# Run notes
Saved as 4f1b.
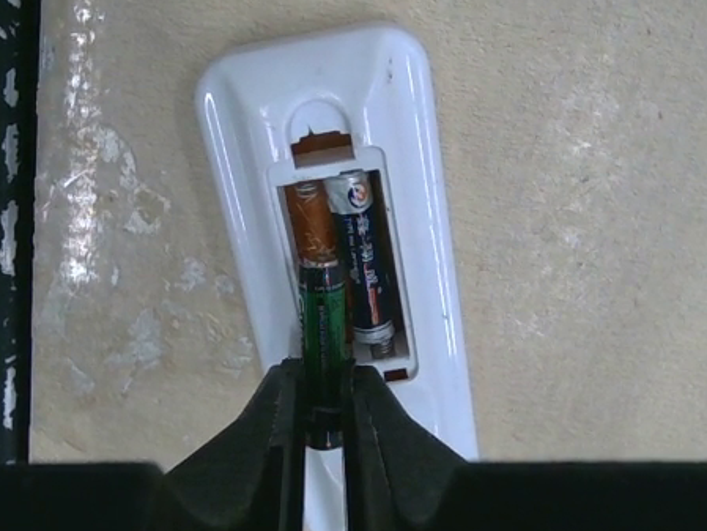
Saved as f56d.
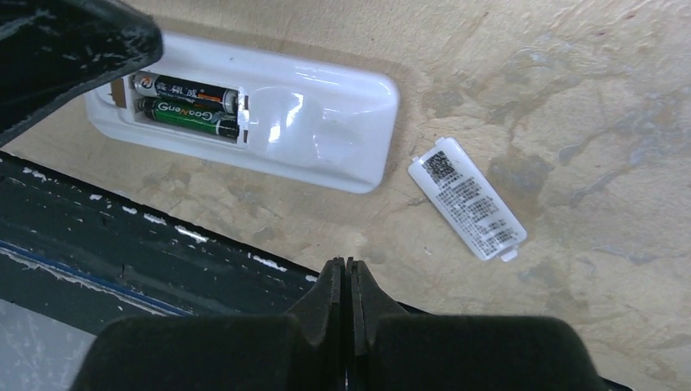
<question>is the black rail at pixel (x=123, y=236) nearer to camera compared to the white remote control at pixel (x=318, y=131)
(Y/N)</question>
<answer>N.</answer>
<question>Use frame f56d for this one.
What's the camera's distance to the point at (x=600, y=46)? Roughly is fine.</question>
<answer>It's 12 centimetres away.</answer>
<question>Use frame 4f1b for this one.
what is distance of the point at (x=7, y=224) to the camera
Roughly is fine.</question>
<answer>I'd say 16 centimetres.</answer>
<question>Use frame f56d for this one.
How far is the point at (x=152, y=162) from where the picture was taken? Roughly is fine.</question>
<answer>Its depth is about 18 centimetres.</answer>
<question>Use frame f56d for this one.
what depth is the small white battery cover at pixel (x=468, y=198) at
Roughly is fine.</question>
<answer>The camera is 15 centimetres from the small white battery cover at pixel (x=468, y=198).</answer>
